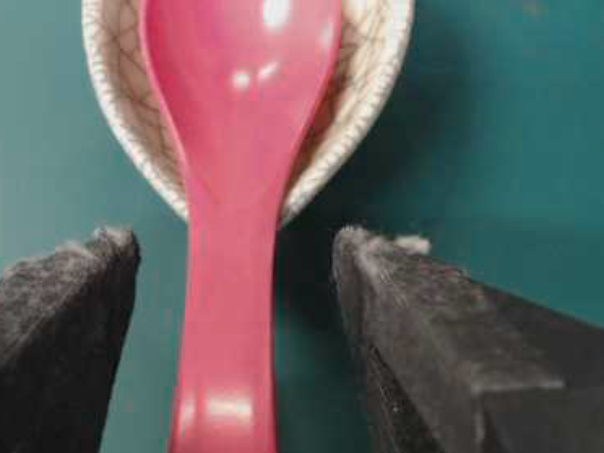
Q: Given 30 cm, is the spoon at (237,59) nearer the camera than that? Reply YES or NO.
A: YES
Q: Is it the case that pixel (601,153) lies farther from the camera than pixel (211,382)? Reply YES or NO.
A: YES
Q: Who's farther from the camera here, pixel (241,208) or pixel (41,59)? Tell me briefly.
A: Pixel (41,59) sits farther back.
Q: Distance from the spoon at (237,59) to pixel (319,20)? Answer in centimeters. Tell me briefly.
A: ~1.6 cm
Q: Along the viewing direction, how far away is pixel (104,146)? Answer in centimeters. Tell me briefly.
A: Approximately 20.3 cm.
